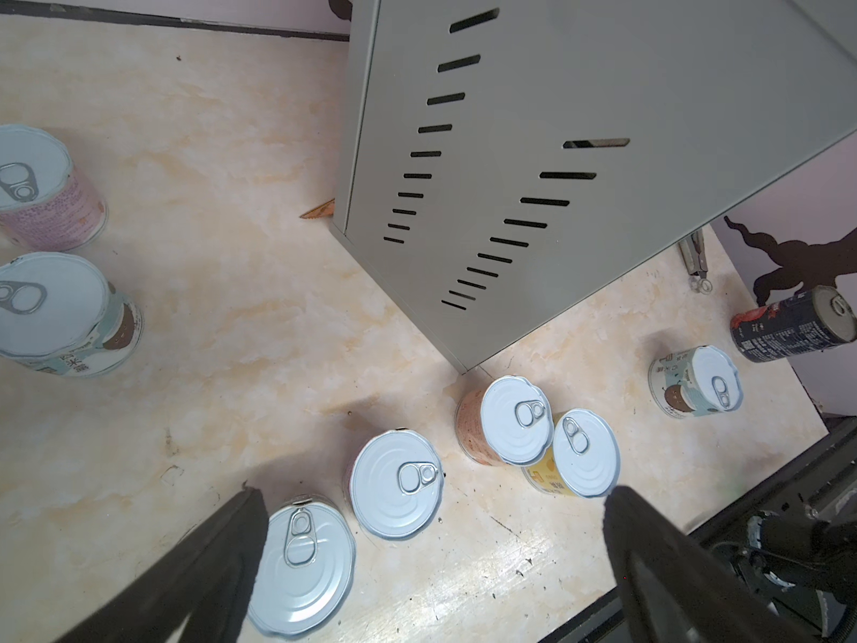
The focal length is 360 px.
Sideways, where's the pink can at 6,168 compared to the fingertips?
Left by 12.6 in.

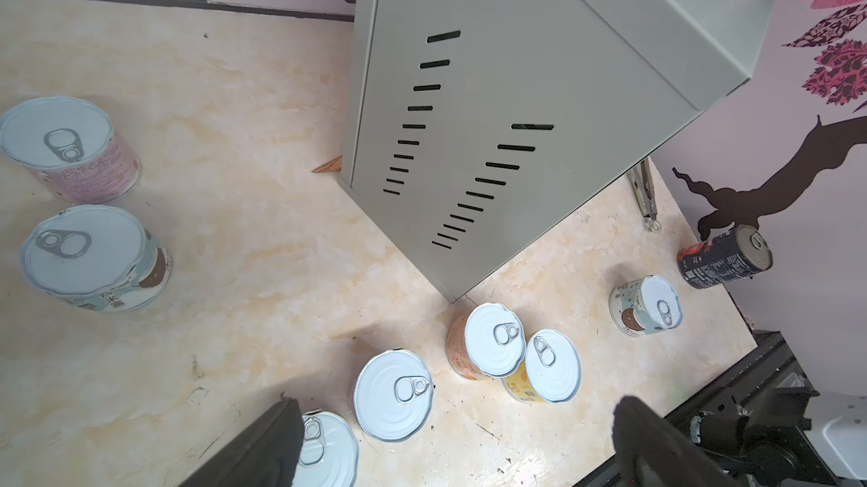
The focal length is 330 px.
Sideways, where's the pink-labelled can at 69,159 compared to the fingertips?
Left by 13.1 in.

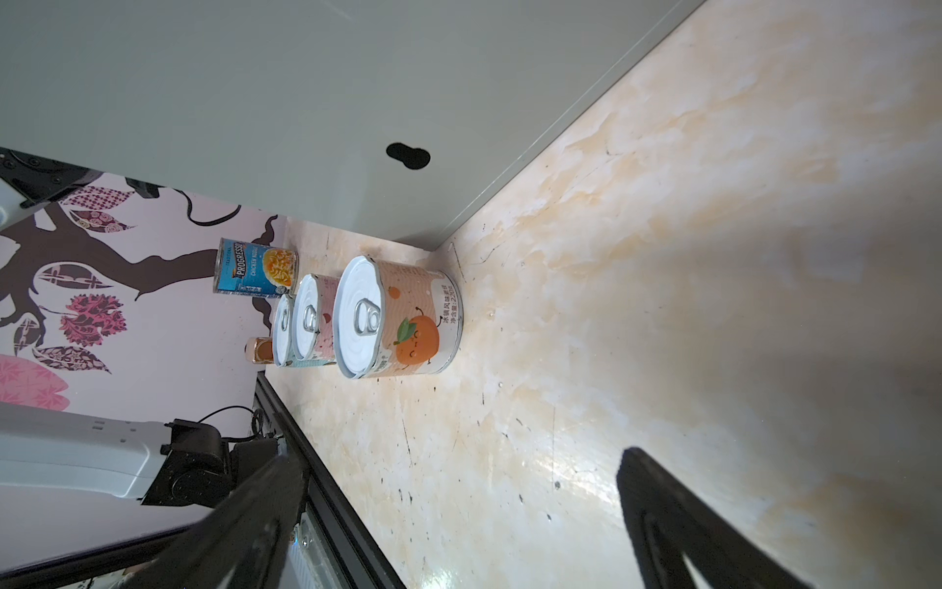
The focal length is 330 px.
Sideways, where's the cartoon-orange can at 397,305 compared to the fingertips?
Left by 1.3 in.

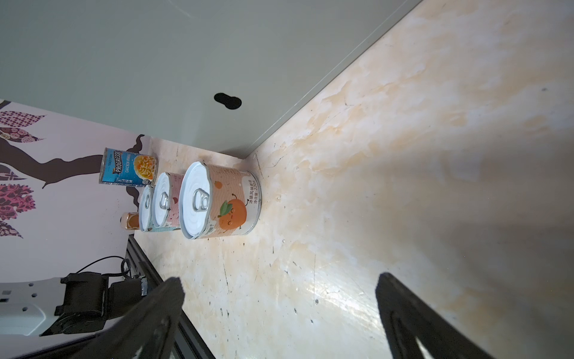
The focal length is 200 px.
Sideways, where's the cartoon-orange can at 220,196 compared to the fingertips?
Left by 2.1 in.

